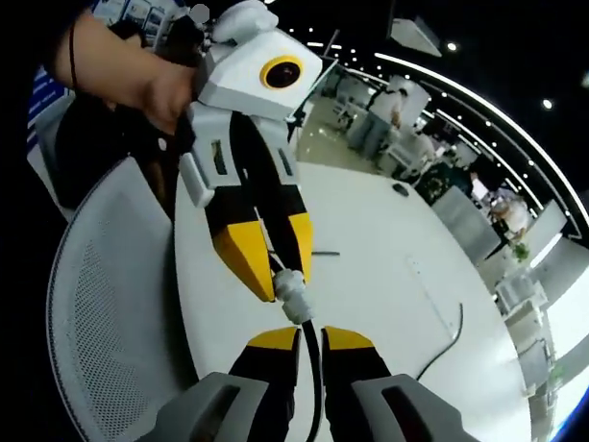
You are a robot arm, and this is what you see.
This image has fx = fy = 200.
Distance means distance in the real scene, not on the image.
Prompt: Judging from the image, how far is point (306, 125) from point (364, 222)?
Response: Roughly 362.0 centimetres in a straight line.

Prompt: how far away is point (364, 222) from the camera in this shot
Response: The camera is 58.3 centimetres from point (364, 222).

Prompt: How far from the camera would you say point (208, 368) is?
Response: Its depth is about 20.1 centimetres.

